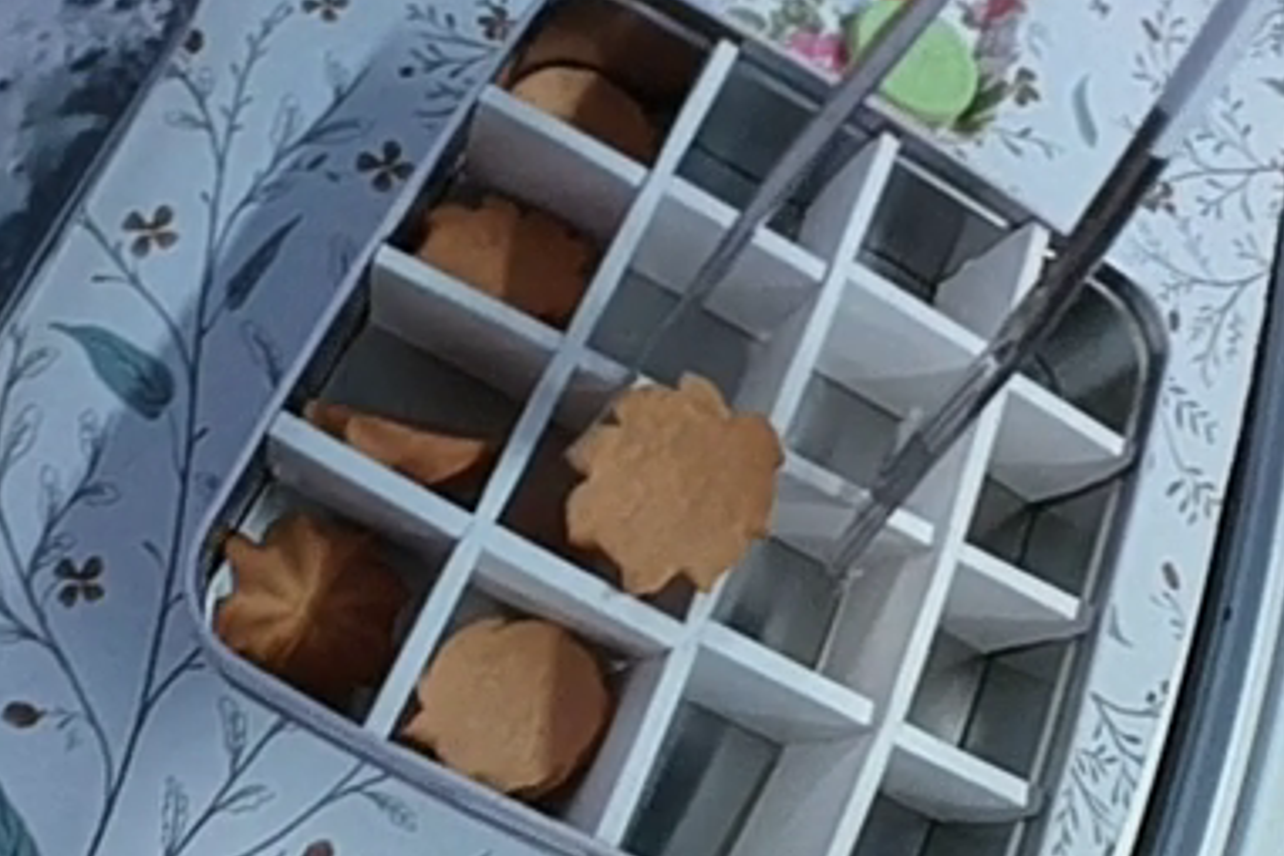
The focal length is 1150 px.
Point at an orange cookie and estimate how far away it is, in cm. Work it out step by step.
Pixel: (672, 497)
Edge pixels: (604, 424), (745, 550)
Size in pixels = √((745 - 604)² + (550 - 424)²) = 189 px
True size ≈ 3.8 cm
Distance = focal length × true size / size in pixels = 1150 × 3.8 / 189 = 23.1 cm
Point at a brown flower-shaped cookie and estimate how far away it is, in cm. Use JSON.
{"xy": [315, 604], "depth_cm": 22.6}
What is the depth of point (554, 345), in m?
0.23
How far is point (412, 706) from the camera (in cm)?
22.8
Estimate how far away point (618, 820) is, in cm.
20.0
